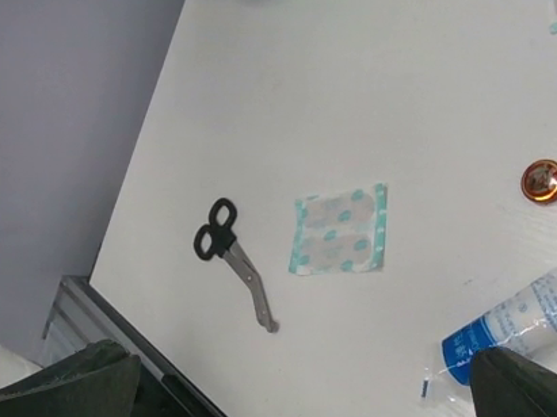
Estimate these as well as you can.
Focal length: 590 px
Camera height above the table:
34.4 centimeters
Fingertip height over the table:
23.2 centimeters
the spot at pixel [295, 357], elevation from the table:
0.0 centimeters
